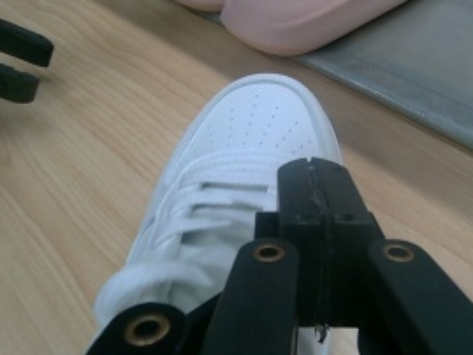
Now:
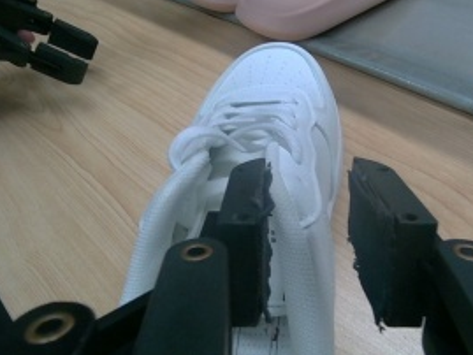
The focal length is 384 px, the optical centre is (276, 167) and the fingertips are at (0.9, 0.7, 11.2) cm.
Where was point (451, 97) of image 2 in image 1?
out of view
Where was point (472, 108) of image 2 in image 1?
out of view
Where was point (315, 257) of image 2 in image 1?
out of view
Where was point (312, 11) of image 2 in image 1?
[313, 21]
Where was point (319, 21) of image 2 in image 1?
[321, 33]
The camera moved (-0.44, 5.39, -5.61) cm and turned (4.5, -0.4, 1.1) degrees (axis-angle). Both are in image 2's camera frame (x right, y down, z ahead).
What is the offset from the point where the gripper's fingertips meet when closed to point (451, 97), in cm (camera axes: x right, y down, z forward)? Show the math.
Match in image 1: out of view, so can't triangulate
Depth by eye ~ 28.4 cm
Right of the camera = (x - centre x) * depth / focal length = (451 - 276) * 28.4 / 384 = 12.9 cm
Down from the camera = (y - centre y) * depth / focal length = (97 - 167) * 28.4 / 384 = -5.2 cm
Offset = (right, down, depth) - fingertips = (12.9, -5.2, 28.4) - (0.9, 0.7, 11.2) = (12.0, -5.9, 17.2) cm
Between the fingers? no
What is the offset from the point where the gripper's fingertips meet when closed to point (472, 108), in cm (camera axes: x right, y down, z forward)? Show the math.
Match in image 1: out of view, so can't triangulate
Depth by eye ~ 27.5 cm
Right of the camera = (x - centre x) * depth / focal length = (472 - 276) * 27.5 / 384 = 14.0 cm
Down from the camera = (y - centre y) * depth / focal length = (108 - 167) * 27.5 / 384 = -4.2 cm
Offset = (right, down, depth) - fingertips = (14.0, -4.2, 27.5) - (0.9, 0.7, 11.2) = (13.1, -4.9, 16.3) cm
Between the fingers? no
